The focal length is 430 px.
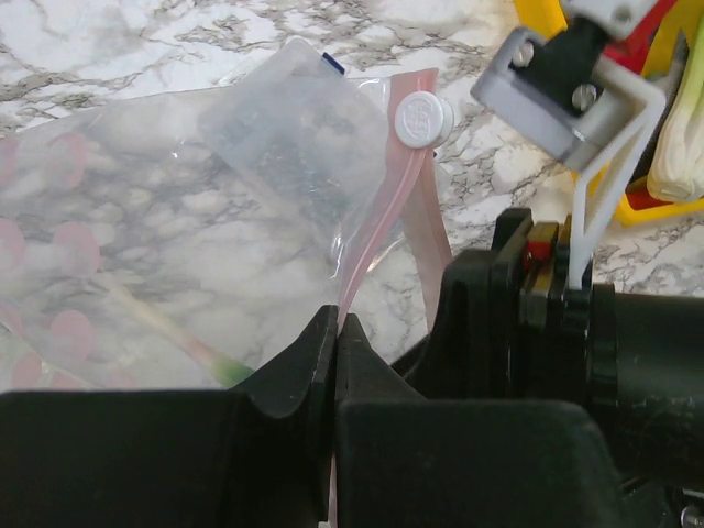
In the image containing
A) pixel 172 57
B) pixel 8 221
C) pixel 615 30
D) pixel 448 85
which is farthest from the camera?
pixel 448 85

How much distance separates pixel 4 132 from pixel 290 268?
0.27m

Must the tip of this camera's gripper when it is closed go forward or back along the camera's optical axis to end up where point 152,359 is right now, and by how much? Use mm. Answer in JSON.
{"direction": "forward", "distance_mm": 204}

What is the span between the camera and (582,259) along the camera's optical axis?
11.7cm

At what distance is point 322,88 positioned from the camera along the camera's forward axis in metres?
0.42

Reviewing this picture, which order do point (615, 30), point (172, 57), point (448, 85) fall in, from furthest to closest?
point (448, 85) > point (172, 57) > point (615, 30)

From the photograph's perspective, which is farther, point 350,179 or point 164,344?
point 350,179

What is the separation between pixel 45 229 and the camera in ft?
1.16

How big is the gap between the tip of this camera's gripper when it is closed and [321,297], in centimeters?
25.0

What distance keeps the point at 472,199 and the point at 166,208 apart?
0.993 ft

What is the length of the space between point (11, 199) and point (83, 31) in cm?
17.3

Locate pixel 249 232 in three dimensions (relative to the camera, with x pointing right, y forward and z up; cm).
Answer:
(-9.7, 39.4, 3.4)

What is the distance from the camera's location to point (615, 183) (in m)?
0.11

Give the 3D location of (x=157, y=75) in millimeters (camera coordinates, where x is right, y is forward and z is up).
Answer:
(-187, 405, 184)

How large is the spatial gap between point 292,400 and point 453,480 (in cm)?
4.8

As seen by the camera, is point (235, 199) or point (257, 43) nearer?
point (235, 199)

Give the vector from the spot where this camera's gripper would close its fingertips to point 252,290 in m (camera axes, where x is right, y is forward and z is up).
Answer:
(-0.085, 0.235, -0.001)

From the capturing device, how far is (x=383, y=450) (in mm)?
31

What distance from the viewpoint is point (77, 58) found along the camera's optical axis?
391mm

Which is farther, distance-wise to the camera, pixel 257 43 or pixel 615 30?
pixel 257 43

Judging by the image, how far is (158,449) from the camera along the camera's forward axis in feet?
0.10

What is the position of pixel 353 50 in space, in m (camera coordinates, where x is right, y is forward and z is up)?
(-0.001, 0.462, 0.237)

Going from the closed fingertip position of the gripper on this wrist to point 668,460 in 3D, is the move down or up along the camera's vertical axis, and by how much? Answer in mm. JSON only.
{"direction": "down", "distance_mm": 31}

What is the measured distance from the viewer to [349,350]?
0.10 meters

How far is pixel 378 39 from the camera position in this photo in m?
0.47

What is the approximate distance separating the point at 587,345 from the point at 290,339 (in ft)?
0.98

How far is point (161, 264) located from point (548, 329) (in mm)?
340
